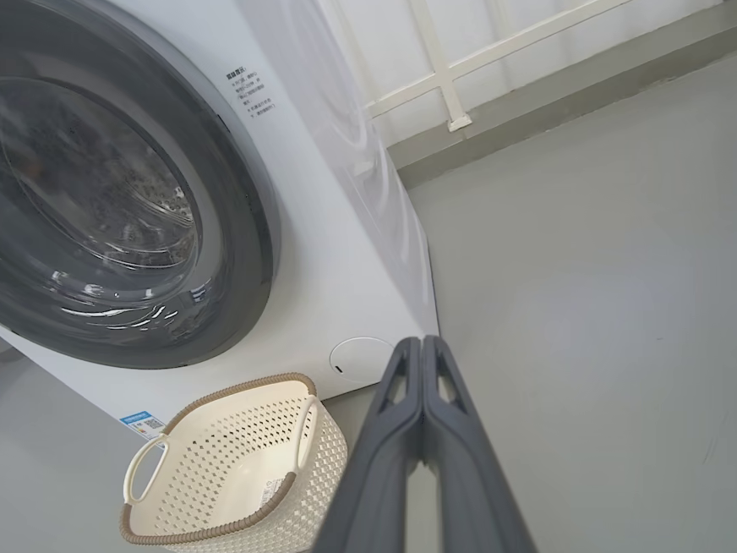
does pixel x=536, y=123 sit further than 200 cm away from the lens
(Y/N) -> N
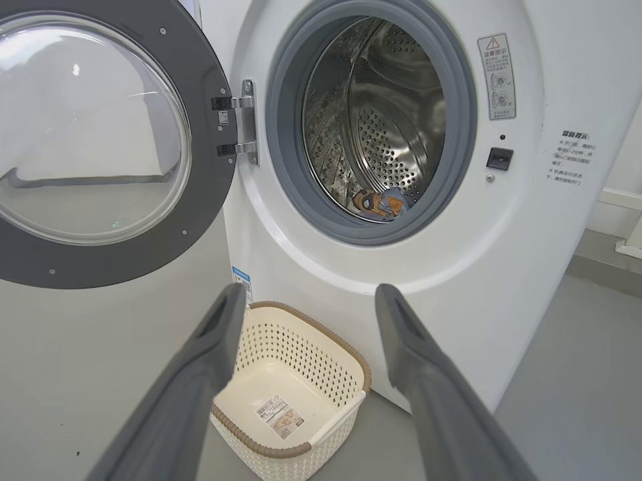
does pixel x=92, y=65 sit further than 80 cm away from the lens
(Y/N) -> N
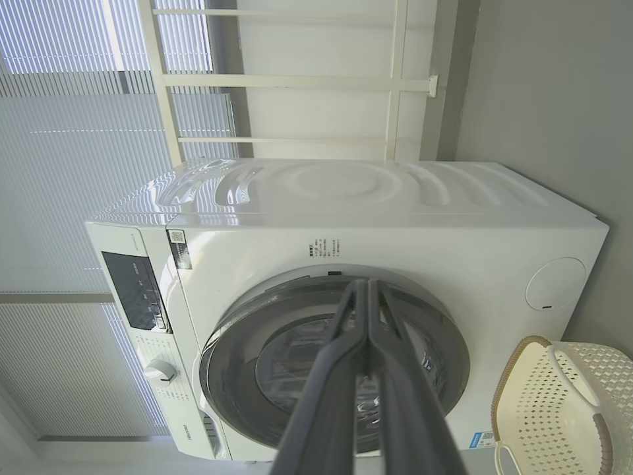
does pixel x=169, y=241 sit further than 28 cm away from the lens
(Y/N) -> Y
